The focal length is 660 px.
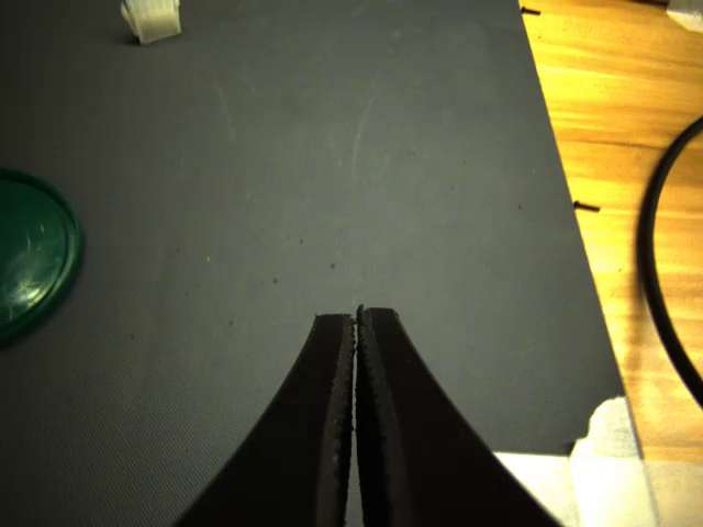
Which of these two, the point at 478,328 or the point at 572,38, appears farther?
the point at 572,38

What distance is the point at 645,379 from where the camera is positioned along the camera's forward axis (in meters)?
0.27

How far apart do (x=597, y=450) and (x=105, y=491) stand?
17.6 centimetres

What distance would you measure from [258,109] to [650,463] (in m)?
0.23

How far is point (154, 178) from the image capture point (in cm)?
29.6

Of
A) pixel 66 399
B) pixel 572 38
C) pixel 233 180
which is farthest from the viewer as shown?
pixel 572 38

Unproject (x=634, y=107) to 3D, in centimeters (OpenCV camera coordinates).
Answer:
(14.9, -8.3, 35.6)

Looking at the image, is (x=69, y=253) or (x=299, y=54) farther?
(x=299, y=54)

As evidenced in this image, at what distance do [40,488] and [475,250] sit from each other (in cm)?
19.0

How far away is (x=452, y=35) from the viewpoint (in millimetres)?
371

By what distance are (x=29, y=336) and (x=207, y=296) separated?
0.216 ft

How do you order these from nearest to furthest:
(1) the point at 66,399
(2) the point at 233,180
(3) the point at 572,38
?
(1) the point at 66,399 → (2) the point at 233,180 → (3) the point at 572,38

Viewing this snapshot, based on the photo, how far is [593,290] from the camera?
29.1 cm

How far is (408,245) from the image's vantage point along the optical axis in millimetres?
291

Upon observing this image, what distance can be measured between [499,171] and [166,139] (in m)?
0.16

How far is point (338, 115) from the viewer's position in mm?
329

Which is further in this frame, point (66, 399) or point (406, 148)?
point (406, 148)

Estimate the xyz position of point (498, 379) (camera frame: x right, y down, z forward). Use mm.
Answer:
(57, 45, 262)

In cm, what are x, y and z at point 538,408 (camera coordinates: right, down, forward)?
(7.1, 5.6, 25.7)

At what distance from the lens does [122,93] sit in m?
0.32

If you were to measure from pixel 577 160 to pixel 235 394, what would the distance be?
20.2 centimetres

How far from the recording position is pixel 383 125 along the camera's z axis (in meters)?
0.33

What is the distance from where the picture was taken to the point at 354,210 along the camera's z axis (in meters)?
0.30
